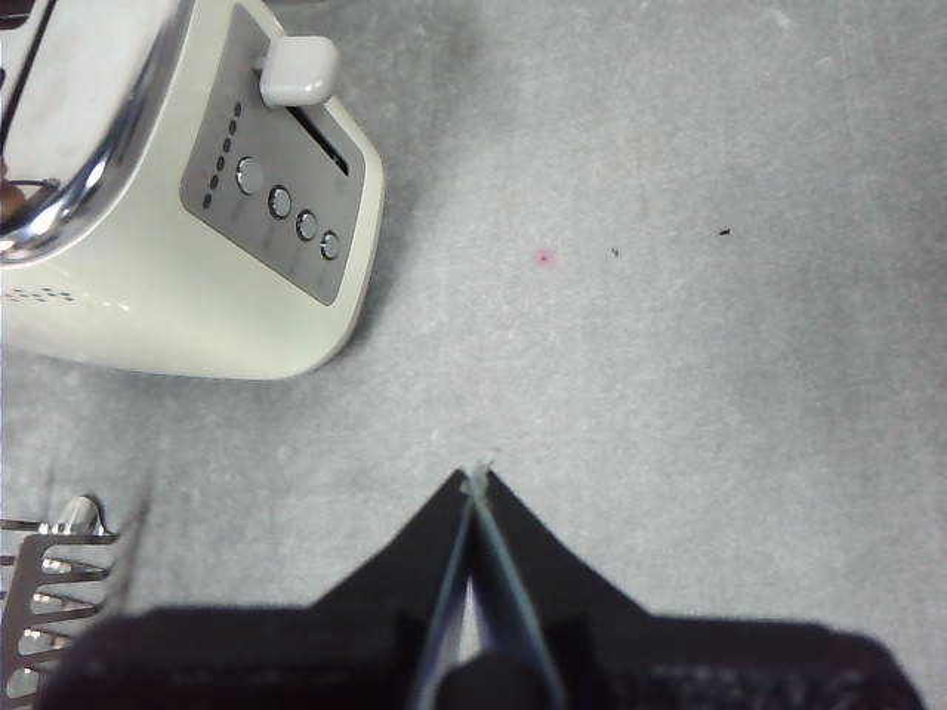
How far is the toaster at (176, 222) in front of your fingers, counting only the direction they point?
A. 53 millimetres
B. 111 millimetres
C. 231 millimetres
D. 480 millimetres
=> B
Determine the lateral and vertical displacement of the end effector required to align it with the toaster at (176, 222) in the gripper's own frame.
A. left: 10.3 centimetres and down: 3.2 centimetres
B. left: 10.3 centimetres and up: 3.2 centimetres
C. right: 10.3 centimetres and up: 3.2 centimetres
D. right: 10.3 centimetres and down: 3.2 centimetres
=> B
